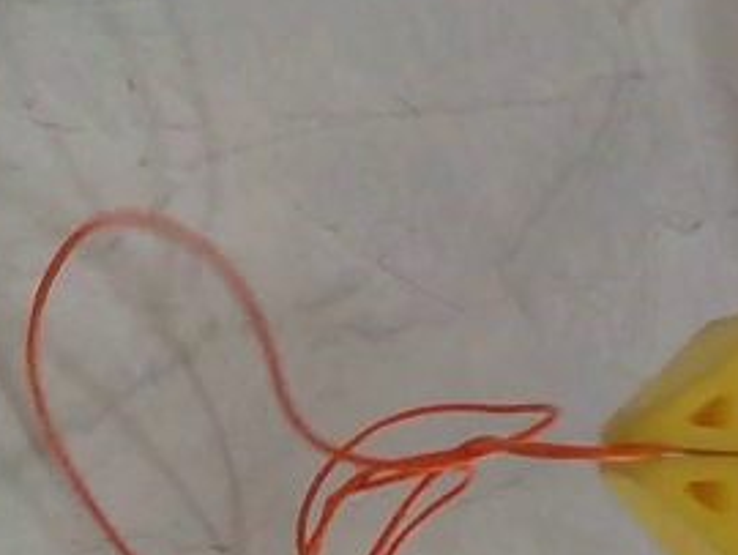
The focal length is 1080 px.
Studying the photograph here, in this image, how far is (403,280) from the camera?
0.262 meters

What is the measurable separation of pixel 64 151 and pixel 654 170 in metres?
0.191

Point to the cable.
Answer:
[362,529]

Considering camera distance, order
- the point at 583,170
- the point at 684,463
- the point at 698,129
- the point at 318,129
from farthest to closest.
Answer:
the point at 698,129, the point at 583,170, the point at 318,129, the point at 684,463

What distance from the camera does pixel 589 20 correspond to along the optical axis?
31.4cm

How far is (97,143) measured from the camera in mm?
213

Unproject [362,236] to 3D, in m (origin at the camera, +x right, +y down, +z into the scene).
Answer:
(-0.001, -0.009, 0.254)

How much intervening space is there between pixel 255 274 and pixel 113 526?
0.199ft

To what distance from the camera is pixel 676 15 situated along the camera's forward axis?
343 mm

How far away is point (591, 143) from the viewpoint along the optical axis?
1.025 ft

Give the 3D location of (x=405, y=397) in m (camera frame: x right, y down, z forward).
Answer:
(0.009, 0.029, 0.260)

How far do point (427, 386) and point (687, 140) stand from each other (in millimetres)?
138

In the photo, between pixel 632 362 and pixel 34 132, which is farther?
pixel 632 362

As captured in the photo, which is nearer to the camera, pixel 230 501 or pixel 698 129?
pixel 230 501

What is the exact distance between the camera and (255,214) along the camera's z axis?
0.235m

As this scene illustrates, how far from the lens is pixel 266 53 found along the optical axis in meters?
0.240

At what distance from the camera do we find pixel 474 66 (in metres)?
0.282
